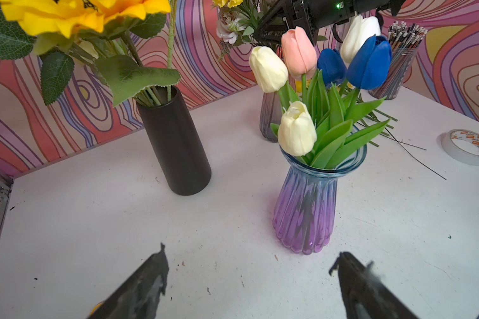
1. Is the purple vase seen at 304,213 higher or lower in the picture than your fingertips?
higher
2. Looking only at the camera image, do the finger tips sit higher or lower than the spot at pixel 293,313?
higher
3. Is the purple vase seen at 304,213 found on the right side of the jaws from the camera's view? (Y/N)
Y
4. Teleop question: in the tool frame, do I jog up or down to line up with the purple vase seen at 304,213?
down
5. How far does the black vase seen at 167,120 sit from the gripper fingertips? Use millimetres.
295 millimetres
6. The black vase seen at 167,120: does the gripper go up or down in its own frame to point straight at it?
down
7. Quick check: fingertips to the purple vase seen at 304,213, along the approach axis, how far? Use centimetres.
16.5 centimetres
